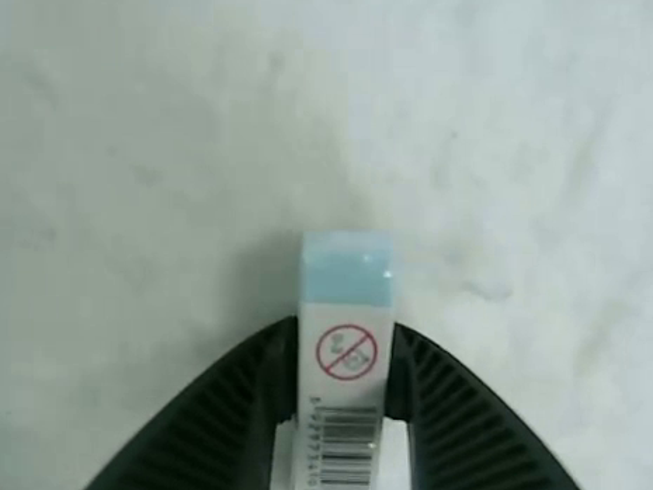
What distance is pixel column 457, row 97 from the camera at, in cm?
13.4 centimetres from the camera.

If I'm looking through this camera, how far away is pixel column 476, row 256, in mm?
Somewhere near 138 millimetres.

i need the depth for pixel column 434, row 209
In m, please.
Its depth is about 0.138 metres.

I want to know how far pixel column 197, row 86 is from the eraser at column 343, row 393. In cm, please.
Estimated: 7.1 centimetres.

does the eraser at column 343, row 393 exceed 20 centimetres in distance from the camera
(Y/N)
N

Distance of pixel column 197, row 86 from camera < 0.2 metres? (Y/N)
Y

